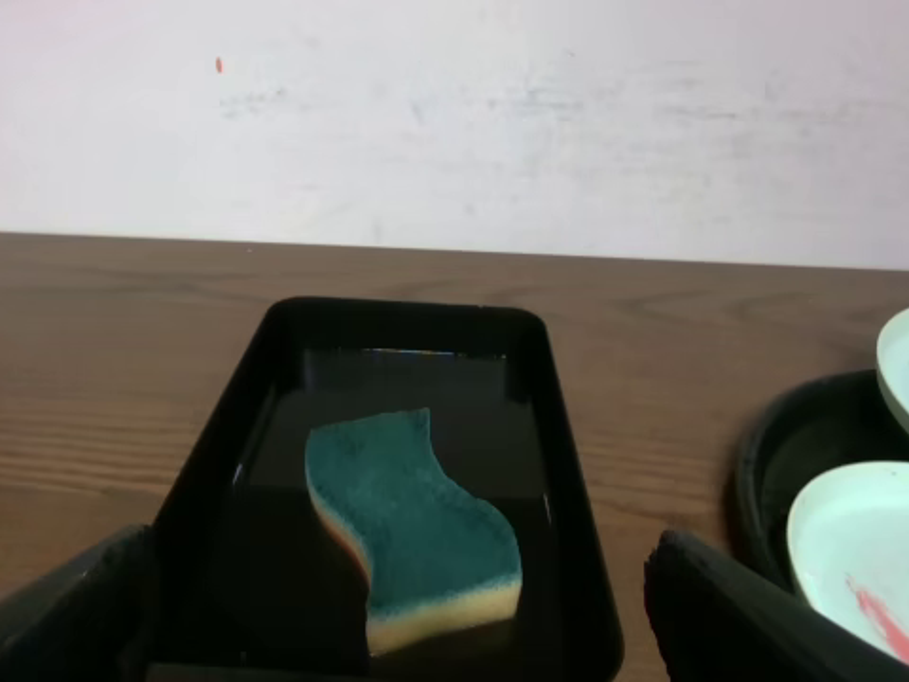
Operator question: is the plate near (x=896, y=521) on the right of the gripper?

Yes.

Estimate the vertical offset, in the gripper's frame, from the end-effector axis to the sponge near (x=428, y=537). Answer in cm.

12.2 cm down.

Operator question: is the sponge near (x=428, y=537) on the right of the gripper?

Yes.

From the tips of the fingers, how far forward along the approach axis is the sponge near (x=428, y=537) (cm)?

About 13.3 cm.

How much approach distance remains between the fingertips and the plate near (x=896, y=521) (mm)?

About 165 mm.

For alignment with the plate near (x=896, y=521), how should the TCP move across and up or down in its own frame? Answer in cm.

24.7 cm right, then 14.4 cm down.

